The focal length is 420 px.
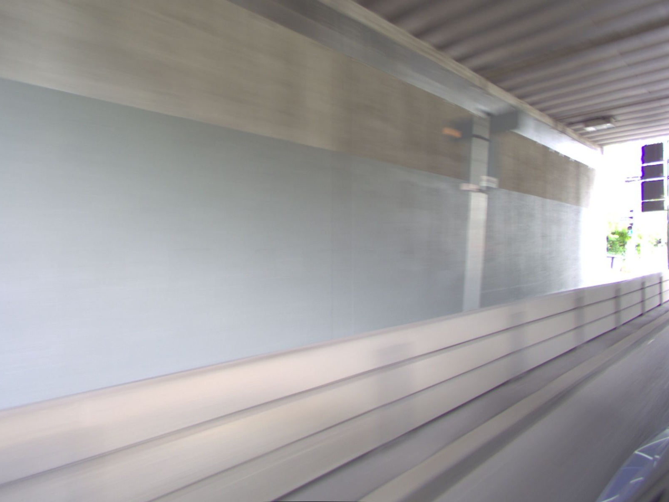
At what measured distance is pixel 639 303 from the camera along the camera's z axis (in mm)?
8342

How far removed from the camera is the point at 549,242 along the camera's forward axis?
1149 centimetres

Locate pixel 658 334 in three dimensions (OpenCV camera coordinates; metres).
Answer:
(5.49, 1.37, 7.32)

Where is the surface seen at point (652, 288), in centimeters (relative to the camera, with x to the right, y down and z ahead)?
(683, 76, 924)

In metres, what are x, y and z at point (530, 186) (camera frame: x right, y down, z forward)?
(4.91, -1.56, 10.61)

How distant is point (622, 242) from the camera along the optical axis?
28184 millimetres

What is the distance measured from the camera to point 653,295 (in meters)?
9.12

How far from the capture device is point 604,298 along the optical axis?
21.8ft

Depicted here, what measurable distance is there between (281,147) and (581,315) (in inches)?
180

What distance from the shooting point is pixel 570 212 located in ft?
41.5

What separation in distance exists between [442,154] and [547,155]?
5.29 meters

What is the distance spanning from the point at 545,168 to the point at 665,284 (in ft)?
12.4

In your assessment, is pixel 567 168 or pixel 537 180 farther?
pixel 567 168

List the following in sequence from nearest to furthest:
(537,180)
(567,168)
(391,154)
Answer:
(391,154) → (537,180) → (567,168)

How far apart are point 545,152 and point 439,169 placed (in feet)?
17.2

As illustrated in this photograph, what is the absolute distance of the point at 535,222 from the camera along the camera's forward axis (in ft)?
35.8

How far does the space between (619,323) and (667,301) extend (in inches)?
191

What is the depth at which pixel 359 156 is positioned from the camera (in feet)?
20.0

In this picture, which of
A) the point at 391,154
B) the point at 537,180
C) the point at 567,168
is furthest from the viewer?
the point at 567,168

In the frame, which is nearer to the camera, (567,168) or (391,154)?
(391,154)

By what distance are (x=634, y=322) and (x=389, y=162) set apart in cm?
529

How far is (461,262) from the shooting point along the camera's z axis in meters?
8.13
